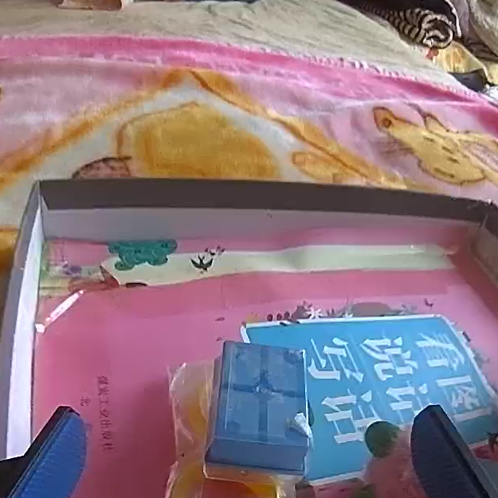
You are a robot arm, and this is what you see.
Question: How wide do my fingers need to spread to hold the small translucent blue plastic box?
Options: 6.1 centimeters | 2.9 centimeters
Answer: 2.9 centimeters

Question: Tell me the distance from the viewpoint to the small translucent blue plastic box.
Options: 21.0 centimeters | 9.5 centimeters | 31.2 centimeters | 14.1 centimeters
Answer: 14.1 centimeters

